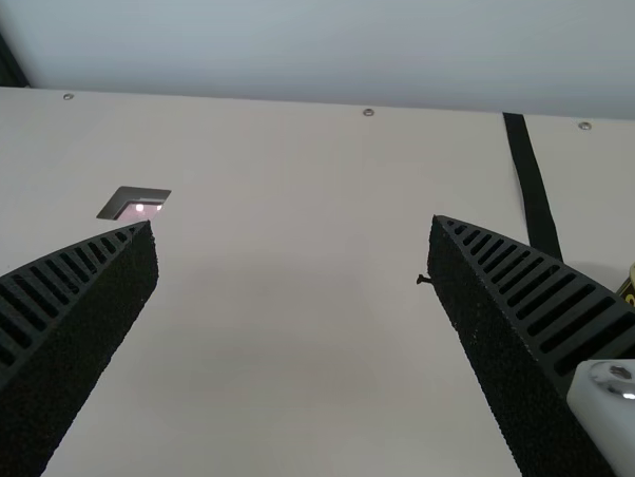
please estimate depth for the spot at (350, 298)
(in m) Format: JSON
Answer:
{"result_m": 0.339}
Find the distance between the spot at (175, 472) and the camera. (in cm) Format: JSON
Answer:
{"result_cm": 25.6}
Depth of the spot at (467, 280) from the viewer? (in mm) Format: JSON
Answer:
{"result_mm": 97}
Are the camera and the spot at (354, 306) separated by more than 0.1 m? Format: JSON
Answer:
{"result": true}
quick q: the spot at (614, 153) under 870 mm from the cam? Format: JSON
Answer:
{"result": true}
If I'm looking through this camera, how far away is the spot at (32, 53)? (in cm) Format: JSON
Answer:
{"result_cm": 63.2}
